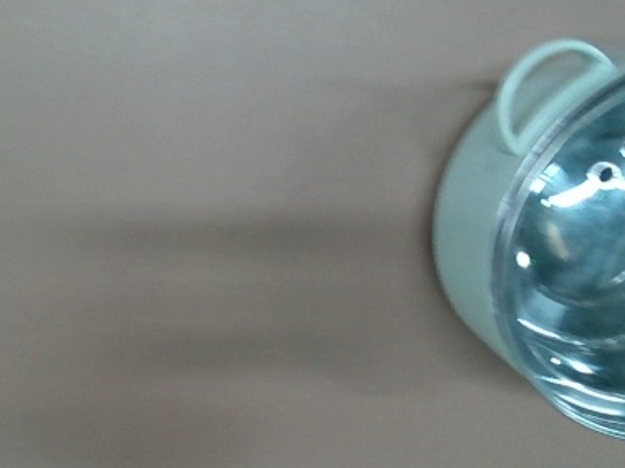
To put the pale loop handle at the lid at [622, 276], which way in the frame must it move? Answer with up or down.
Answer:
down
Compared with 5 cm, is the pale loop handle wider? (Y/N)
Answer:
N
